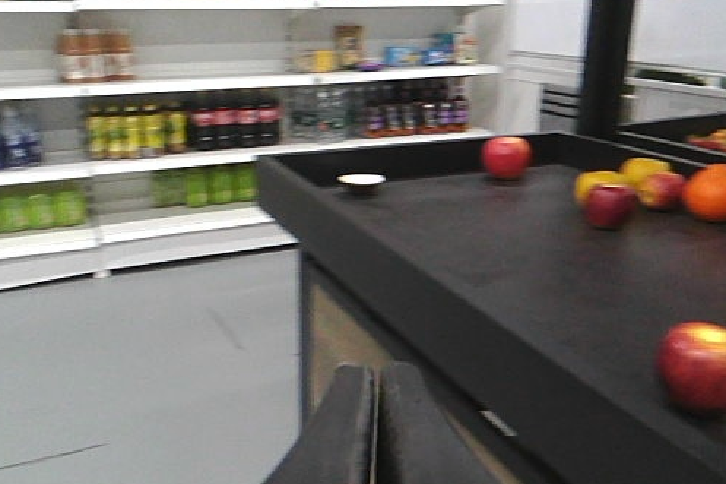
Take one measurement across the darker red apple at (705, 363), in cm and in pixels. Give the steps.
Physical size ≈ 8.0 cm
Endpoints: (705, 322), (705, 414)
Size in pixels = 414 - 322 = 92 px
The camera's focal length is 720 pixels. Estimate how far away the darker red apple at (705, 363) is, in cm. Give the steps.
Depth = focal length × physical size / size in pixels = 720 × 8.0 / 92 = 62.6 cm
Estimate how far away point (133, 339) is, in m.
2.336
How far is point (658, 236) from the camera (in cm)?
114.0
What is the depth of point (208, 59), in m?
3.172
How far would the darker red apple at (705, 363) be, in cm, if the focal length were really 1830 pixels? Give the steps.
Depth = focal length × physical size / size in pixels = 1830 × 8.0 / 92 = 159.1 cm
